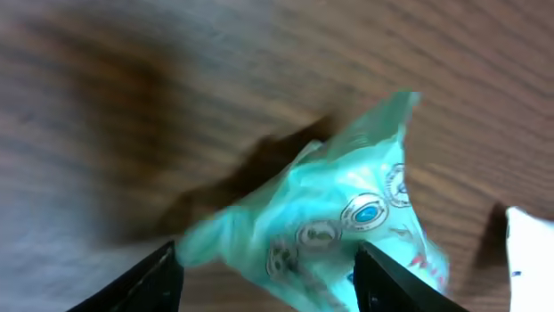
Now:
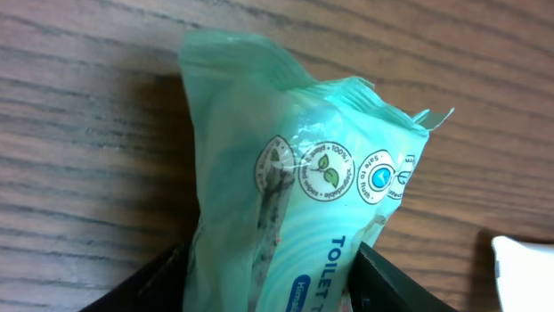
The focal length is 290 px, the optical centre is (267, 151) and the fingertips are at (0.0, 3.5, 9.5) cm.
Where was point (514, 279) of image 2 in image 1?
[521, 244]
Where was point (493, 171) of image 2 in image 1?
[513, 159]
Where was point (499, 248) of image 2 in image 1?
[511, 215]
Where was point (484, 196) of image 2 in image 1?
[503, 177]
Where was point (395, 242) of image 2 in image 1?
[441, 206]
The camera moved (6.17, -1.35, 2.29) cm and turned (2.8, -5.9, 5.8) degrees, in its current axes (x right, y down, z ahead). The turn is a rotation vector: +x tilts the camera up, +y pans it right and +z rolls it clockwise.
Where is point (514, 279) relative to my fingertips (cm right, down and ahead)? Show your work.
Same point in image 1: (521, 244)
Lens distortion: small
Without the rotation = (521, 244) rotated by (-2.8, 5.9, -5.8) degrees = (594, 240)
Parallax in x = 594 − 514 = 80 px
Pixels from centre = 594 − 267 = 327 px
Depth = (focal length × move right − pixels from centre × move ahead) ÷ parallax = (290 × 6.17 − 327 × 2.29) ÷ 80 = (1789.3 − 748.83) ÷ 80 = 1040.47 ÷ 80 = 13.0 cm
Right of the camera = (x − centre x) × depth ÷ focal length = (514 − 267) × 13.0 ÷ 290 = 11.1 cm
Down from the camera = (y − centre y) × depth ÷ focal length = (279 − 151) × 13.0 ÷ 290 = 5.7 cm
Offset = (right, down, depth) − fingertips = (11.1, 5.7, 13.0) − (0.0, 3.5, 9.5) = (11.1, 2.2, 3.5) cm
Would the fingertips close on that exact spot? no
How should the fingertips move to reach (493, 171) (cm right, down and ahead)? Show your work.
Same point in image 1: (513, 159)
Lens distortion: small
Without the rotation = (513, 159) rotated by (-2.8, 5.9, -5.8) degrees = (570, 146)
Parallax in x = 570 − 493 = 77 px
Pixels from centre = 570 − 267 = 303 px
Depth = (focal length × move right − pixels from centre × move ahead) ÷ parallax = (290 × 6.17 − 303 × 2.29) ÷ 77 = (1789.3 − 693.87) ÷ 77 = 1095.43 ÷ 77 = 14.2 cm
Right of the camera ≈ 11.2 cm
Down from the camera ≈ 1.0 cm
Offset = (right, down, depth) − fingertips = (11.2, 1.0, 14.2) − (0.0, 3.5, 9.5) = (11.2, -2.5, 4.7) cm
Would the fingertips close on that exact spot? no
